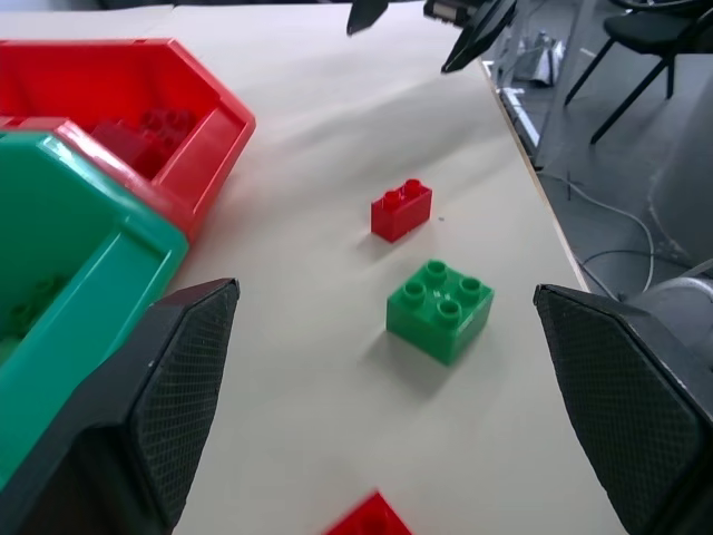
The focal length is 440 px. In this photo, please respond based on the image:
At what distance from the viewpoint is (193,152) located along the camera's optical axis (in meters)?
0.228

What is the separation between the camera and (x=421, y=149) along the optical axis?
0.301 meters

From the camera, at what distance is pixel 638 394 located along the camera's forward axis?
0.066m

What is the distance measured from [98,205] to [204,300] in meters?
0.124

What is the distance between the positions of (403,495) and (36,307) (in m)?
0.169

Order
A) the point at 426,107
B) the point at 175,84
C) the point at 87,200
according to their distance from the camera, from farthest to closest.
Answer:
the point at 426,107 > the point at 175,84 > the point at 87,200

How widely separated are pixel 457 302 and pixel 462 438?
49 mm

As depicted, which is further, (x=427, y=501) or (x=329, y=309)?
(x=329, y=309)

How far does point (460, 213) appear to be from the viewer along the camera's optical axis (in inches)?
9.75

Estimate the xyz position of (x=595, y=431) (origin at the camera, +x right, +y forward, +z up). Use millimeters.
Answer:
(43, 77, -29)

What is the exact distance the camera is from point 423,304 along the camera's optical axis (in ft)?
0.578

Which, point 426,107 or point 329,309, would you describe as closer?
point 329,309

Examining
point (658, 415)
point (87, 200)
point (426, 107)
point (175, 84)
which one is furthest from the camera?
point (426, 107)

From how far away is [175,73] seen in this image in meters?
0.266

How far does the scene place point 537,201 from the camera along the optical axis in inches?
9.90

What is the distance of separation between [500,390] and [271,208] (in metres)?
0.159

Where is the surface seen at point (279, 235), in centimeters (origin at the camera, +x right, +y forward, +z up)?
(-4.1, 23.8, 1.8)

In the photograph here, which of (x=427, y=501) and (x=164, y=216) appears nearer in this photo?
(x=427, y=501)

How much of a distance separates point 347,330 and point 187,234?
8.3cm

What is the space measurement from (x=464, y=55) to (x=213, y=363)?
1.067 ft

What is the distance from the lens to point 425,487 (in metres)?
0.136

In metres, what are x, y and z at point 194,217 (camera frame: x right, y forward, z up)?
(-0.074, 0.204, 0.024)

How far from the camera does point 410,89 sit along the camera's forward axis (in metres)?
0.376
